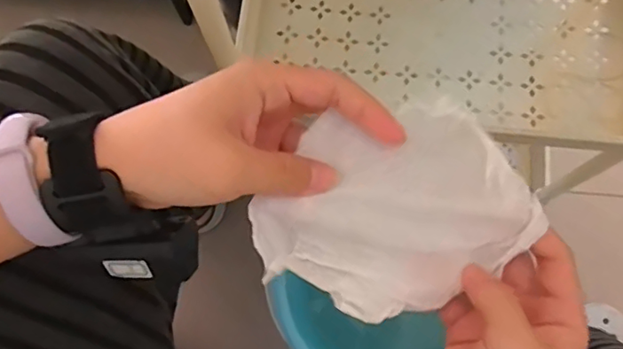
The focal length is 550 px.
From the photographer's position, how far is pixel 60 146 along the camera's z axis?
24.1 centimetres

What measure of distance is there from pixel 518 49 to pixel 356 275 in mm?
347

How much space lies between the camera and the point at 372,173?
0.269 meters

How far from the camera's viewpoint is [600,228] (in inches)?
31.31

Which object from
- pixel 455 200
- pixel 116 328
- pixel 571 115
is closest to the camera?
pixel 455 200

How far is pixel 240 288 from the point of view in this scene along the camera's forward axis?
0.828m

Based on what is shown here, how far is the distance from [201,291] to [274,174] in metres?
0.621

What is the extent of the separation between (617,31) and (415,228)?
384 mm

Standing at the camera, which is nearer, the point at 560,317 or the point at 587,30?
the point at 560,317

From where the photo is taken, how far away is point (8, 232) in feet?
0.898

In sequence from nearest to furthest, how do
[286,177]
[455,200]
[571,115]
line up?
[286,177] < [455,200] < [571,115]

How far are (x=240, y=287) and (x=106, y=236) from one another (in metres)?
0.564

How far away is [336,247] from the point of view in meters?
0.290

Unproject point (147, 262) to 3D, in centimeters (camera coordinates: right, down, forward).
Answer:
(-8.5, 4.6, 28.6)

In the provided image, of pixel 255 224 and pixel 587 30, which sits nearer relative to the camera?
pixel 255 224

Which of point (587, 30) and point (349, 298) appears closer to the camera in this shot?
point (349, 298)

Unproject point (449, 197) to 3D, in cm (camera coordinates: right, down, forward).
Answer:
(6.9, 1.1, 27.5)

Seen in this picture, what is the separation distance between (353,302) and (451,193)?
0.256 ft

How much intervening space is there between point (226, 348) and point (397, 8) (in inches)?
21.51

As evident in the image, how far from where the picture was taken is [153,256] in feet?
0.932

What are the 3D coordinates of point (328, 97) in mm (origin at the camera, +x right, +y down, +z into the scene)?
(8, -36, 258)

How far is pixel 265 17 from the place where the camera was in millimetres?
546

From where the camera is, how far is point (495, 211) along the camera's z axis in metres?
0.278
